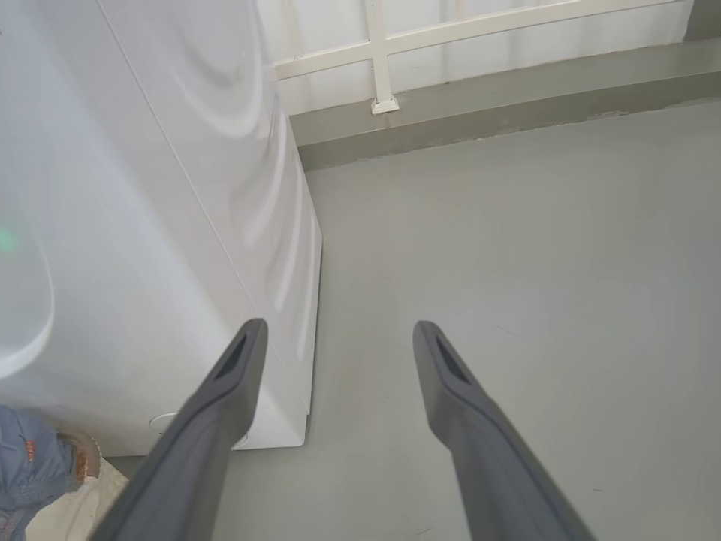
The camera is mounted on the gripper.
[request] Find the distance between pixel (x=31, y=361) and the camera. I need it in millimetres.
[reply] Roughly 288 mm.
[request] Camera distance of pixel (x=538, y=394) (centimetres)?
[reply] Roughly 43.7 cm.
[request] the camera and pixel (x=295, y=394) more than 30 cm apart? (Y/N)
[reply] Y.
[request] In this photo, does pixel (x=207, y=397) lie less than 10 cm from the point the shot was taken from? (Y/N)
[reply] Y.
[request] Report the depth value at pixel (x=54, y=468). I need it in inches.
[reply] Roughly 12.6 in.
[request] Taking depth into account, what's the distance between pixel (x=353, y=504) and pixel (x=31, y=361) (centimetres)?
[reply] Roughly 33.7 cm.
